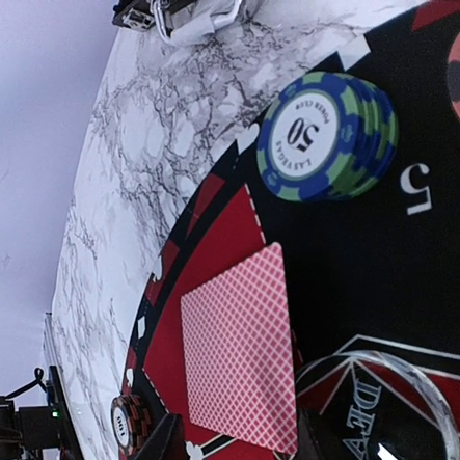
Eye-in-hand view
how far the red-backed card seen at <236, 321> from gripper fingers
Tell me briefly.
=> Looks like 1.8 inches.
